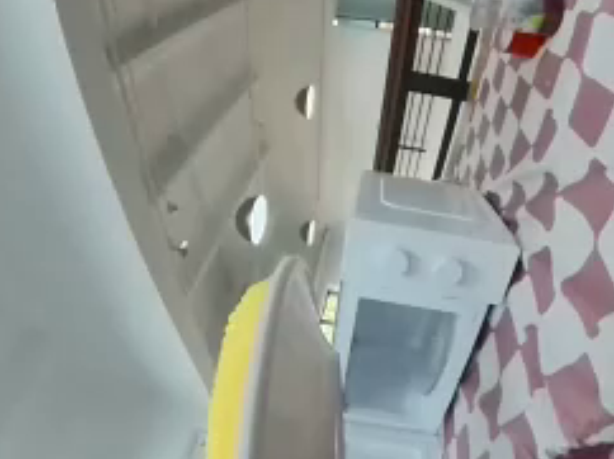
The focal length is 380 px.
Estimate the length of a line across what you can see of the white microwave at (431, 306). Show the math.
Actual size ≈ 23.7 cm
Endpoints: (342, 294), (485, 314)
Size in pixels = √((485 − 342)² + (314 − 294)²) = 144 px
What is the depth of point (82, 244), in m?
1.885
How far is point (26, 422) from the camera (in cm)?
247.2
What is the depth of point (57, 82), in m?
1.193
